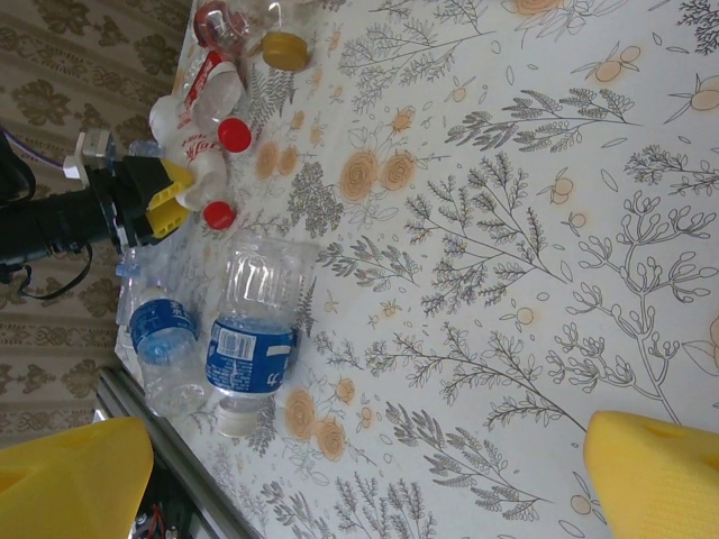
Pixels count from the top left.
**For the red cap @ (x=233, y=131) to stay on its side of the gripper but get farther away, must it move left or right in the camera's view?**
left

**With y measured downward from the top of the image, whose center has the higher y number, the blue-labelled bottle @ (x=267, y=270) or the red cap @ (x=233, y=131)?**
the blue-labelled bottle

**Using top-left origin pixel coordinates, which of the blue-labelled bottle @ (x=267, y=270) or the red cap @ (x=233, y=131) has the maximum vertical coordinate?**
the blue-labelled bottle

